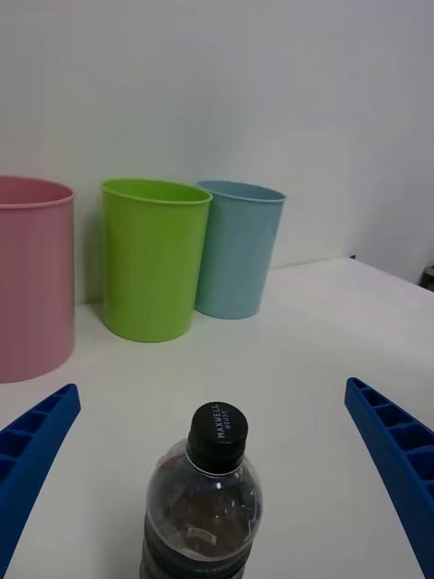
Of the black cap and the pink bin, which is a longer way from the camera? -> pink bin
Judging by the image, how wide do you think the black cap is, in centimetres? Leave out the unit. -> 2.8
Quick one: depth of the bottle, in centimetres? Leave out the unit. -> 18.4
